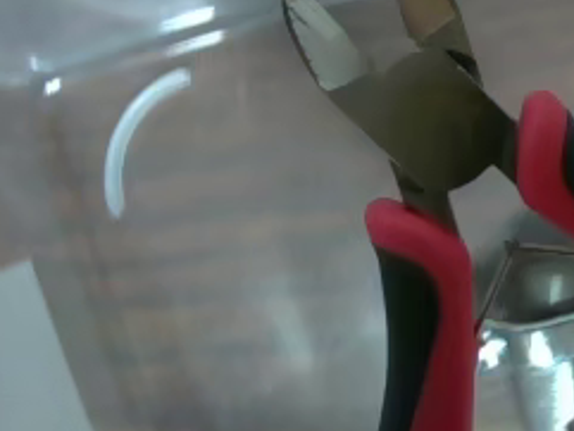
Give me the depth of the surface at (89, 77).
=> 197 millimeters
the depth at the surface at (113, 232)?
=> 202 millimeters
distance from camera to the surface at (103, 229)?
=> 203 millimeters
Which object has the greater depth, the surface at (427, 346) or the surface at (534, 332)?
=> the surface at (534, 332)
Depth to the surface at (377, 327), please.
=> 195 millimeters
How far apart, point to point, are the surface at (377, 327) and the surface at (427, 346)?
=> 106 millimeters
